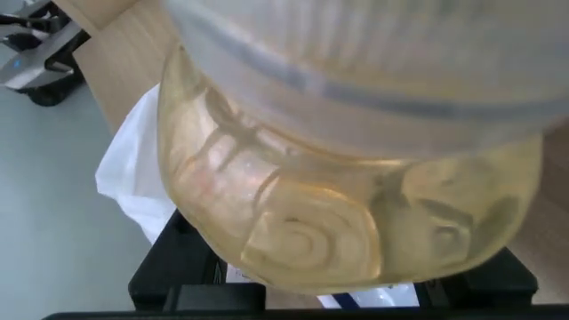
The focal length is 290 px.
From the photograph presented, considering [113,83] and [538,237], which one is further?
[113,83]

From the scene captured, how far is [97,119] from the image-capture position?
1480 mm

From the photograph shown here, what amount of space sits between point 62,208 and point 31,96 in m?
0.652

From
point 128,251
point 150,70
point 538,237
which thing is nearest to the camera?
point 538,237

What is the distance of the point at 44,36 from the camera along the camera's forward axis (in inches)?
57.28

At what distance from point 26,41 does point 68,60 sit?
207mm

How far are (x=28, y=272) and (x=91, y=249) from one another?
0.271 meters

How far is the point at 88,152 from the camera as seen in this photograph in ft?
4.608

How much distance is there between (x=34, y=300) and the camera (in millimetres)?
1131

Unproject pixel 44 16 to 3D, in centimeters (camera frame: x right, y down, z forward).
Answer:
(-126.8, -75.3, 153.0)

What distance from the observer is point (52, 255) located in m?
1.210

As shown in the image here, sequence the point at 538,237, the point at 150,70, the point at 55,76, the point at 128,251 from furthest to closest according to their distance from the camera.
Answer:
the point at 55,76 > the point at 128,251 > the point at 150,70 > the point at 538,237

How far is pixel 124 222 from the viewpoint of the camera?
3.993 ft

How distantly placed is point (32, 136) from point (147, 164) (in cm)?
172.5

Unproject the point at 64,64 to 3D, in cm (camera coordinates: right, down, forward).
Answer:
(-110.9, -47.5, 145.5)

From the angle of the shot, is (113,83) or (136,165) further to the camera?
(113,83)

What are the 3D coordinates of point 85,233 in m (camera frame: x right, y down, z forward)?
(-0.844, 0.316, 1.226)

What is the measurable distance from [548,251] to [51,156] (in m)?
1.833

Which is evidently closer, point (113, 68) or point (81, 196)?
point (113, 68)

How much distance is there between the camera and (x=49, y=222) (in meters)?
1.283

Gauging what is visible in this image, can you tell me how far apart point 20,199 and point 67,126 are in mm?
403

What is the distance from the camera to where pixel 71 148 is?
143.5cm

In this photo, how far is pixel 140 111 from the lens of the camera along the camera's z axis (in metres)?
0.273
